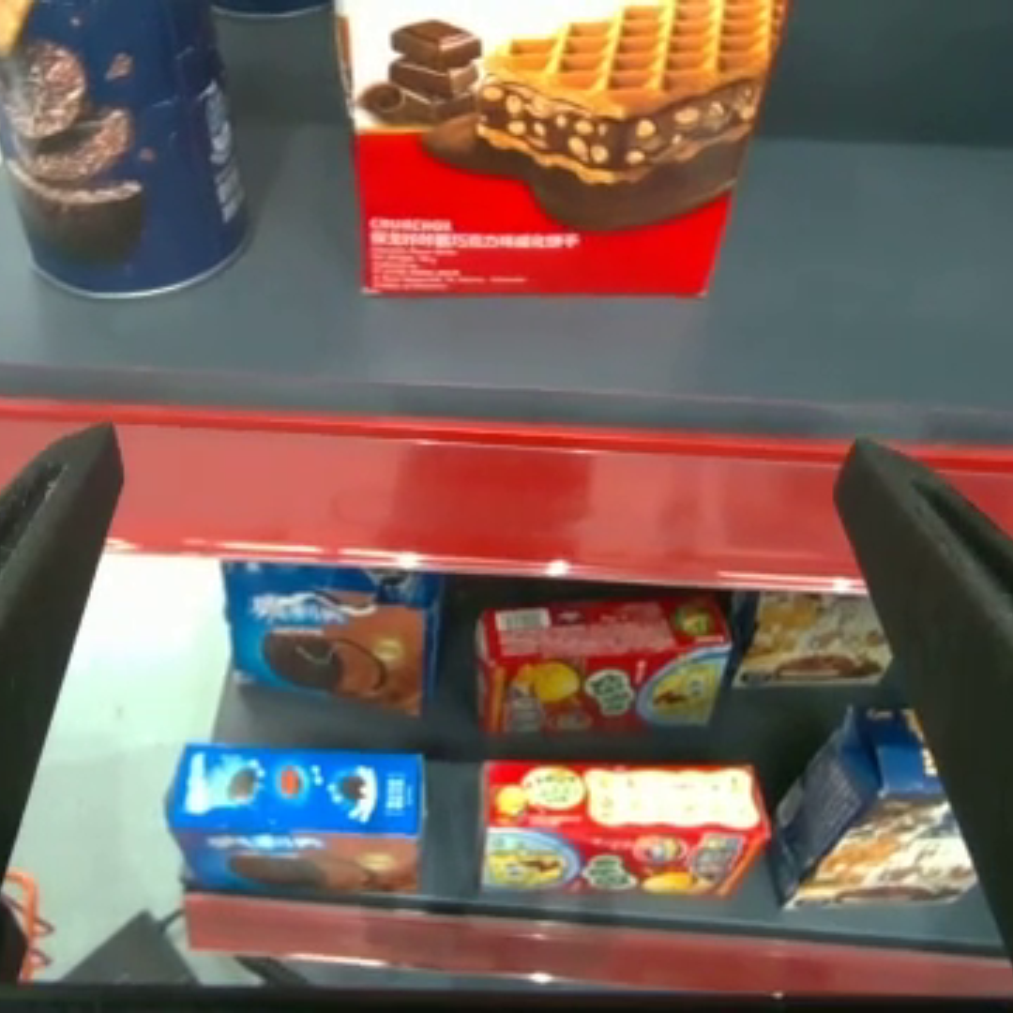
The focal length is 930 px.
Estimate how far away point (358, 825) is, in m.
0.489
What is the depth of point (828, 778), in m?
0.471
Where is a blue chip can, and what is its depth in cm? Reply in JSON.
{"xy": [113, 142], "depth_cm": 22.7}
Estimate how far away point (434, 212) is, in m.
0.237
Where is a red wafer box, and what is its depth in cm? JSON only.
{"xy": [561, 142], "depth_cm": 22.2}
